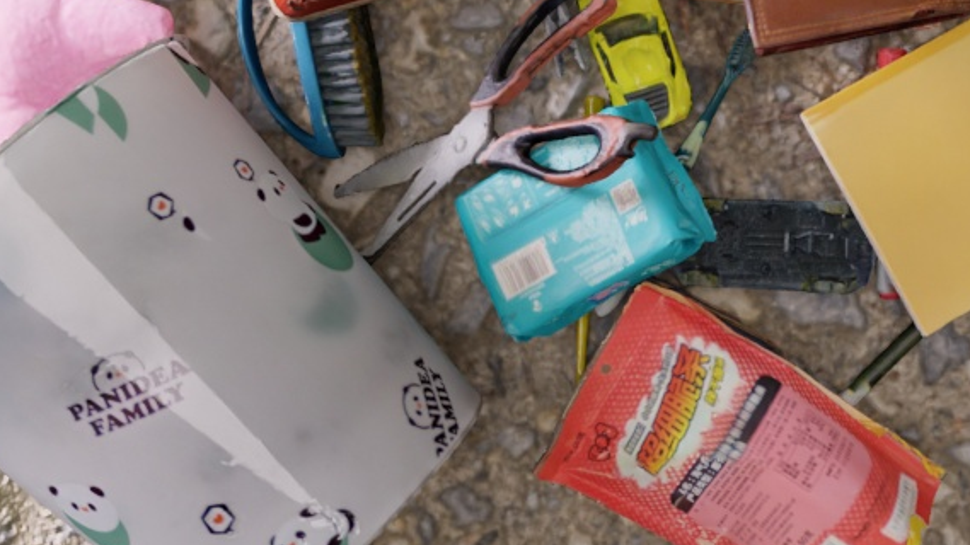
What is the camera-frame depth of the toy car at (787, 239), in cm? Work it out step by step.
Edges: (676, 268), (871, 278)
Real size parallel to the image plane ≈ 11.2 cm
Size in the image = sqrt((871 - 676)^2 + (278 - 268)^2) = 195 px
Focal length ≈ 1560 px
Distance from the camera = focal length * real size / size in the image = 1560 * 11.2 / 195 = 89.6 cm
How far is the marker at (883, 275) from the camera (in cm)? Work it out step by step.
Edges: (892, 45), (882, 300)
Real size parallel to the image plane ≈ 14.8 cm
Size in the image = sqrt((892 - 882)^2 + (300 - 45)^2) = 255 px
Distance from the camera = focal length * real size / size in the image = 1560 * 14.8 / 255 = 90.5 cm
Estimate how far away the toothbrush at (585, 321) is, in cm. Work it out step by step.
Edges: (593, 95), (582, 378)
Real size parallel to the image plane ≈ 16.5 cm
Size in the image = sqrt((593 - 582)^2 + (378 - 95)^2) = 283 px
Distance from the camera = focal length * real size / size in the image = 1560 * 16.5 / 283 = 91.0 cm
